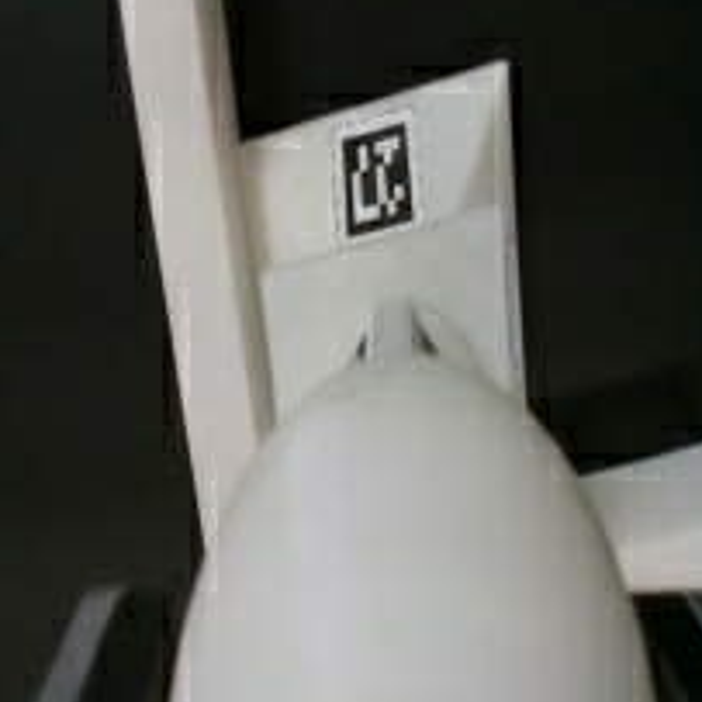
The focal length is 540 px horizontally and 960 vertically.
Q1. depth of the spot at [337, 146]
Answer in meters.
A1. 0.174 m

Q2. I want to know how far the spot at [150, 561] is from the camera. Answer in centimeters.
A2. 21.0 cm

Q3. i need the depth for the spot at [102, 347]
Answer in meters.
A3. 0.197 m

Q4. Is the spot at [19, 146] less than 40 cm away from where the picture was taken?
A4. yes

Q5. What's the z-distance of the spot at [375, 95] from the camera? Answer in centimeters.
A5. 17.9 cm

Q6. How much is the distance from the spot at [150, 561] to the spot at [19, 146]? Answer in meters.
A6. 0.094 m

